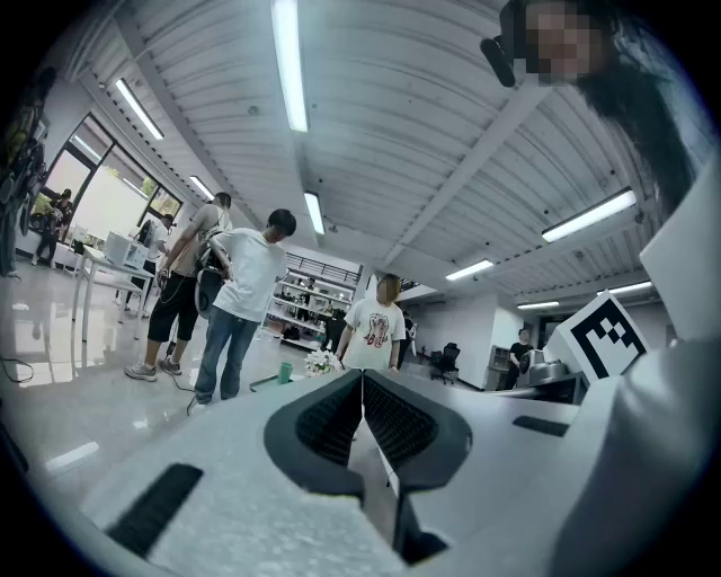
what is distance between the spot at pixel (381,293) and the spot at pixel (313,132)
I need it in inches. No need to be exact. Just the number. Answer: 77
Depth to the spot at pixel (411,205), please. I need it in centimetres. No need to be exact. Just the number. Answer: 236
